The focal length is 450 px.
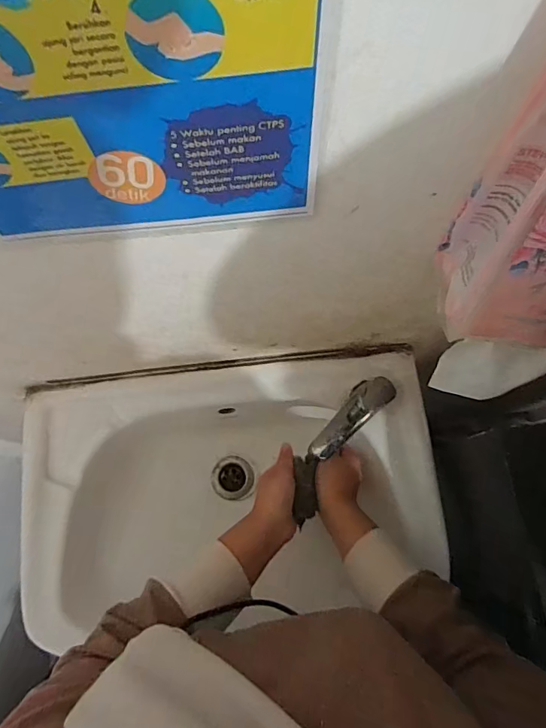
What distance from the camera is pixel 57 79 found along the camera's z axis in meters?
0.183

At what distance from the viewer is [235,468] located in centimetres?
71.0

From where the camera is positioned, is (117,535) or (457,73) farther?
(117,535)

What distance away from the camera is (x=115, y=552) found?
1.993ft

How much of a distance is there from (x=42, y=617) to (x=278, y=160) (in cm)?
58.0

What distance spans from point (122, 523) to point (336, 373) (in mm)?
360

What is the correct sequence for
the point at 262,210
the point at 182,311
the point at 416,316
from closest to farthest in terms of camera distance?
the point at 262,210 < the point at 182,311 < the point at 416,316

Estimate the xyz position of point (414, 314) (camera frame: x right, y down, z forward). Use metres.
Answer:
(0.151, -0.053, 0.480)

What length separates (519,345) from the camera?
350 mm

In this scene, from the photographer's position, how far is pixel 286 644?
36.3 cm

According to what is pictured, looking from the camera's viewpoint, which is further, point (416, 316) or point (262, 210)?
point (416, 316)

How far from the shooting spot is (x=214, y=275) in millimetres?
353

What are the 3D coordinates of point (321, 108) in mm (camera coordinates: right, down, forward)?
(23, -121, 213)

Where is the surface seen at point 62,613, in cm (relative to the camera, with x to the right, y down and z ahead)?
(-26.1, 31.0, 55.3)

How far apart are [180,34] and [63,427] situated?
51.4 centimetres

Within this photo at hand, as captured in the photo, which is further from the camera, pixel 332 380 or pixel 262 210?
pixel 332 380

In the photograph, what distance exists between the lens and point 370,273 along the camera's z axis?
379 mm

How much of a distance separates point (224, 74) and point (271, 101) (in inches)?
1.04

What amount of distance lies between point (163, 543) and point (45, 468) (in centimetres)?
19.8

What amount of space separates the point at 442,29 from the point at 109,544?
25.07 inches

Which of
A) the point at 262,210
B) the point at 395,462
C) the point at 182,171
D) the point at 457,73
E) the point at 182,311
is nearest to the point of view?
the point at 457,73

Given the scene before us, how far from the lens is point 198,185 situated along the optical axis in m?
0.253

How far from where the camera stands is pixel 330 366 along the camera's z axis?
22.98 inches
